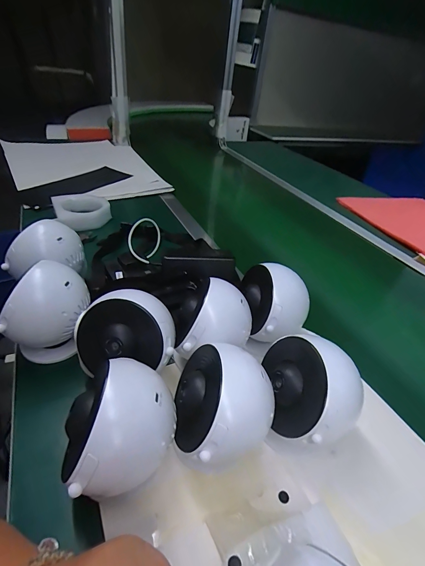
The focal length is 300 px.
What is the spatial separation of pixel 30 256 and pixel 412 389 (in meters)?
1.258

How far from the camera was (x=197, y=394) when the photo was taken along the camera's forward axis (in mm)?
275

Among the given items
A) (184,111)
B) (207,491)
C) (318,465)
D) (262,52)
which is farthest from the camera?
(184,111)

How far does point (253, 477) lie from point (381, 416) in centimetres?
18.2

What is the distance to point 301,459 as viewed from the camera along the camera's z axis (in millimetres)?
324

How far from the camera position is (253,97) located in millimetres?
1983

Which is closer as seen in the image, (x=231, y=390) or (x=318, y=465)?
(x=231, y=390)

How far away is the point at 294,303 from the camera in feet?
1.277

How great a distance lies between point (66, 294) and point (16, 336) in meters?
0.075

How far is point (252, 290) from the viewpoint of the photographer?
415 mm

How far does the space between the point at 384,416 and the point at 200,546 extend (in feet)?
0.839

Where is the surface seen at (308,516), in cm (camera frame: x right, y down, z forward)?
(8.2, 20.0, 25.8)

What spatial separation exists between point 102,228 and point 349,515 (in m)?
0.637

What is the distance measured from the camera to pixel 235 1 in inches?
42.83

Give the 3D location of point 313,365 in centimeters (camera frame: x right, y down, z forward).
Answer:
(9.8, 8.0, 29.2)

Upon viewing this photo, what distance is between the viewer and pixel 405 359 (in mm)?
1125

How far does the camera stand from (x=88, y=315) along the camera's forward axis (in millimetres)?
324

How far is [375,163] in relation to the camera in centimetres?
196.4

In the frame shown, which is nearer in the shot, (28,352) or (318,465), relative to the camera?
(318,465)

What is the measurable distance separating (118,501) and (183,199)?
147.9 centimetres

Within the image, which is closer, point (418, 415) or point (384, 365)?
point (418, 415)

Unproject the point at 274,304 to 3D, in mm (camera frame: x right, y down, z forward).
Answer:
(77, 27, 373)

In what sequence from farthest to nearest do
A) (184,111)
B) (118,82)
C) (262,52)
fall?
(184,111)
(262,52)
(118,82)
